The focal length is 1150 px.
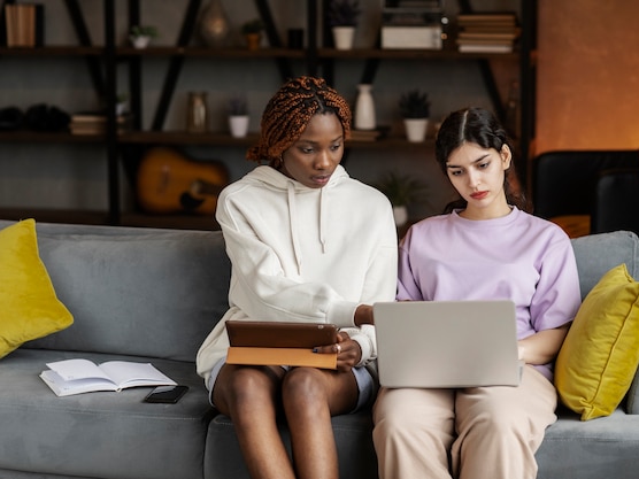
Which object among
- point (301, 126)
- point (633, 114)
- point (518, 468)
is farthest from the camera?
point (633, 114)

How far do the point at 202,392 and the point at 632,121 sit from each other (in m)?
3.64

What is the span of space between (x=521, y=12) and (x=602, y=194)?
5.54 ft

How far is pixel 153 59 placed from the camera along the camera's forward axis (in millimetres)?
6274

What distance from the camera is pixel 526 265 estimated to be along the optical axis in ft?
9.16

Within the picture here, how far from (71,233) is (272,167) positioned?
0.87 metres

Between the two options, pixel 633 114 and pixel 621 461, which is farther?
pixel 633 114

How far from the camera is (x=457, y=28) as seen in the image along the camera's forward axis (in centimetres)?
588

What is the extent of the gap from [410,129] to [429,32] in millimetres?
484

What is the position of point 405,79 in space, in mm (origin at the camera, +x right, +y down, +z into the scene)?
(448, -836, 6049)

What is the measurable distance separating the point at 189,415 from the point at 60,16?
4008mm

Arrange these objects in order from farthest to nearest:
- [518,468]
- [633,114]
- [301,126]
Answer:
[633,114] > [301,126] > [518,468]

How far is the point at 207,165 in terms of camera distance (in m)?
6.14

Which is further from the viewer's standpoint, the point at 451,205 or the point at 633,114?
the point at 633,114

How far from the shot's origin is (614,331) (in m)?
2.59

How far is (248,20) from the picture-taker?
6.09 m

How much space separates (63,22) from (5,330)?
3.47 m

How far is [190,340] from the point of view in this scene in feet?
10.6

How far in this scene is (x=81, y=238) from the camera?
3481 millimetres

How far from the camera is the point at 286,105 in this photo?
113 inches

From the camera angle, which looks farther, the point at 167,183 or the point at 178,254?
the point at 167,183

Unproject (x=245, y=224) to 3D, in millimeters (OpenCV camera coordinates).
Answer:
(-188, -38, 2931)

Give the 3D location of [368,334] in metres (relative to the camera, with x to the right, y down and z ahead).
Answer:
(0.12, 0.23, 2.79)
